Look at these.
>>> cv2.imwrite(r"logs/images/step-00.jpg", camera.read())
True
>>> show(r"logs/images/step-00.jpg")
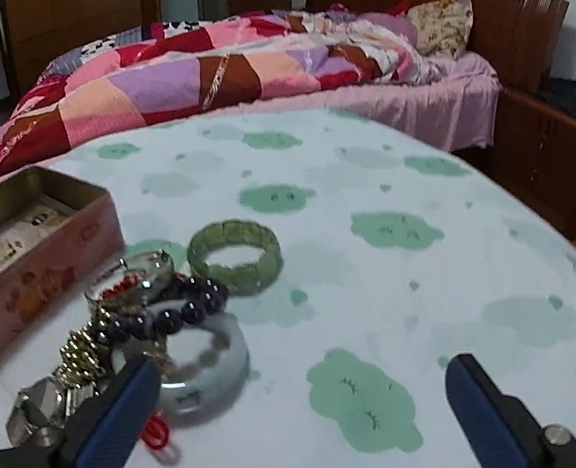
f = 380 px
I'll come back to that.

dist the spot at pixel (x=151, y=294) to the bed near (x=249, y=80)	0.94 meters.
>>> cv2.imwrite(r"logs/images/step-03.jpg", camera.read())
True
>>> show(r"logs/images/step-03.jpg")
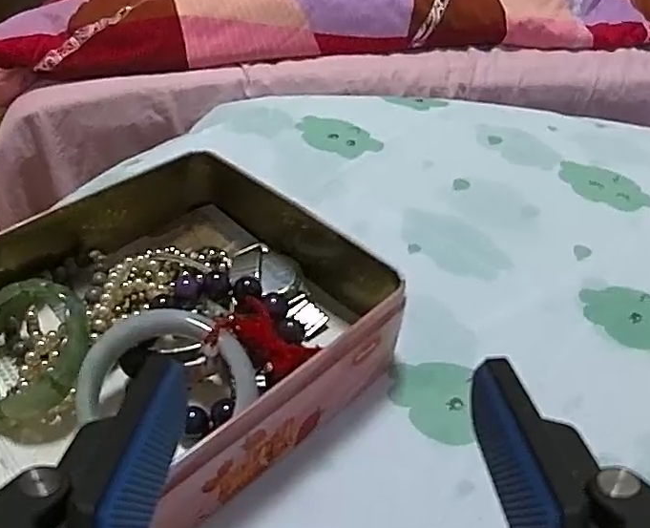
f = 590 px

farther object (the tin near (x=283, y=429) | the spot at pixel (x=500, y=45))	The spot at pixel (x=500, y=45).
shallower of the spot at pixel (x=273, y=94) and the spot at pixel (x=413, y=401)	The spot at pixel (x=413, y=401).
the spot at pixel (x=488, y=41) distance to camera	0.94 meters.
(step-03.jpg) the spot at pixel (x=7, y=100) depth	0.84 meters.
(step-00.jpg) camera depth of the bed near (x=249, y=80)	1.01 meters.
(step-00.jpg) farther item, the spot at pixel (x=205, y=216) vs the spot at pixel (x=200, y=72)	The spot at pixel (x=200, y=72).
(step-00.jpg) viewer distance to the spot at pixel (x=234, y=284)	0.23 meters.
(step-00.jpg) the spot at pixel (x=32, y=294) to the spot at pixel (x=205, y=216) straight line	0.15 meters.
